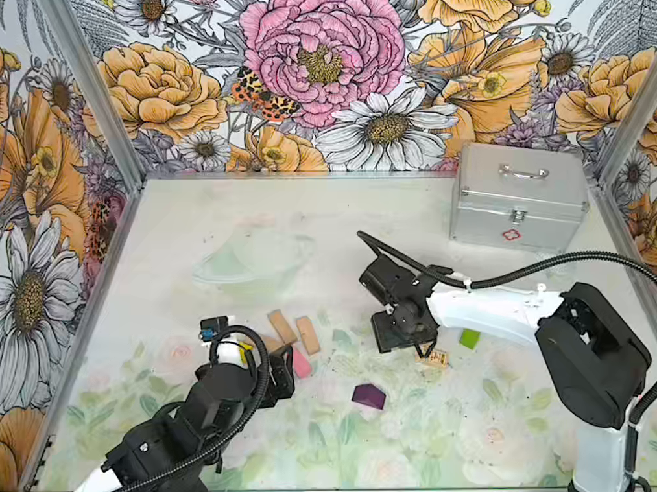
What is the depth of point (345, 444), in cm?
83.2
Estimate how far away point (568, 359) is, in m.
0.50
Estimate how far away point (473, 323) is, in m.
0.63
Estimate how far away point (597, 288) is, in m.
0.54
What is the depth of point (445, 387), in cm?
89.8
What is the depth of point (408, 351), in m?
0.94
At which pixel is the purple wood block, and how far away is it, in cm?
(370, 395), 88.3 cm
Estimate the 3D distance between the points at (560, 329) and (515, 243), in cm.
63.0
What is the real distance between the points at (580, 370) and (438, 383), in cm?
44.2
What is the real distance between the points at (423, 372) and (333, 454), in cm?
21.9
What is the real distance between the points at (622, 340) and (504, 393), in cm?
41.3
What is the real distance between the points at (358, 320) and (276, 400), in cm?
30.8
